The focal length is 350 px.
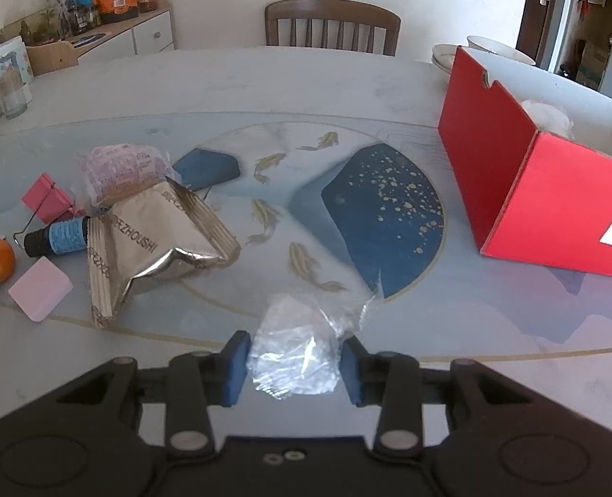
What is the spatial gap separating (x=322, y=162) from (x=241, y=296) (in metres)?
0.16

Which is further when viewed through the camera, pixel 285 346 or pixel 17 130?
pixel 17 130

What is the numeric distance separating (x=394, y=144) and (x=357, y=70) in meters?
0.24

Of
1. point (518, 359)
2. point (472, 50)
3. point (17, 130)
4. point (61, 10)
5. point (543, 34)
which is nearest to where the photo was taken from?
point (518, 359)

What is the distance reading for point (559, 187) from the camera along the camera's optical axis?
0.19m

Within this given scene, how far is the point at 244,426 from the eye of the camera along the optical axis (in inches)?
6.36

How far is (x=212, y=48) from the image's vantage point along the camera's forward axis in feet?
1.97

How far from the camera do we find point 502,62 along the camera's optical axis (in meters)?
0.31

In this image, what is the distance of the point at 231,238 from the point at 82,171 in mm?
143

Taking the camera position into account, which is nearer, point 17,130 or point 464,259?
point 464,259

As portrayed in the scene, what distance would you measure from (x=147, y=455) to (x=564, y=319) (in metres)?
0.27

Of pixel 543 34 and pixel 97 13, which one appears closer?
pixel 97 13

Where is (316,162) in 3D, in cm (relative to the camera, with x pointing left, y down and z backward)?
(-1.0, -7.9, -32.3)

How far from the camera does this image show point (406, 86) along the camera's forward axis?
1.568ft

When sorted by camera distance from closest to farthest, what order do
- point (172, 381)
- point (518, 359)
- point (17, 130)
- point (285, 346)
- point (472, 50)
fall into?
point (172, 381)
point (285, 346)
point (518, 359)
point (472, 50)
point (17, 130)

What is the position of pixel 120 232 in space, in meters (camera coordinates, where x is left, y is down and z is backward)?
(0.115, -0.010, -0.201)

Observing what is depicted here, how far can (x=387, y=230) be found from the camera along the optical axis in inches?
10.37

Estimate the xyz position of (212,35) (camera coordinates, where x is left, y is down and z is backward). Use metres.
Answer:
(0.341, -0.793, -1.122)

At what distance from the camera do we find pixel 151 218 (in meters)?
0.20

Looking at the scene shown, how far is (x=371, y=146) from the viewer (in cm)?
34.9

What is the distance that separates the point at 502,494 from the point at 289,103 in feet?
1.43

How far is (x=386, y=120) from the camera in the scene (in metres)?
0.39

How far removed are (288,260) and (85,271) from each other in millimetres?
149
